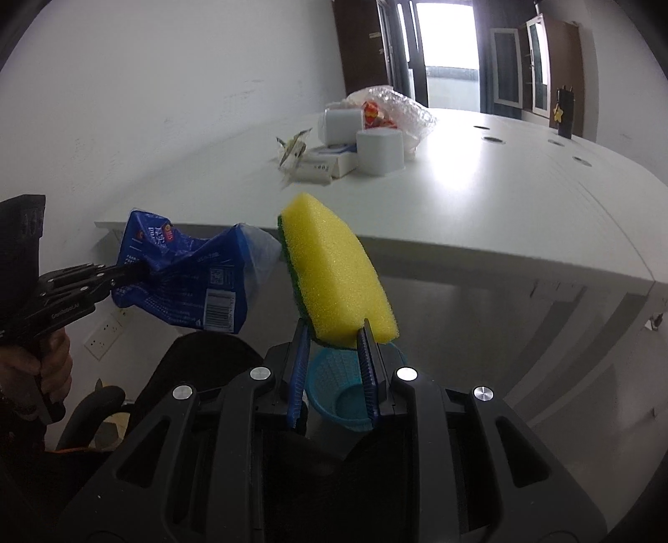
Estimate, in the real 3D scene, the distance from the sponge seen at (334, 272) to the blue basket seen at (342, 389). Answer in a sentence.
The vector from the sponge seen at (334, 272) to the blue basket seen at (342, 389) has a length of 0.755 m.
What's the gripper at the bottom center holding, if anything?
It's holding a yellow sponge with a green side.
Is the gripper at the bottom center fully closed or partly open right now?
Partly open, around an object.
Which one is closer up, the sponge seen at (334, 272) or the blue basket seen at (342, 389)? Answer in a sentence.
When the sponge seen at (334, 272) and the blue basket seen at (342, 389) are compared by distance to the camera, the closer is the sponge.
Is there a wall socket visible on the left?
Yes, low on the white wall.
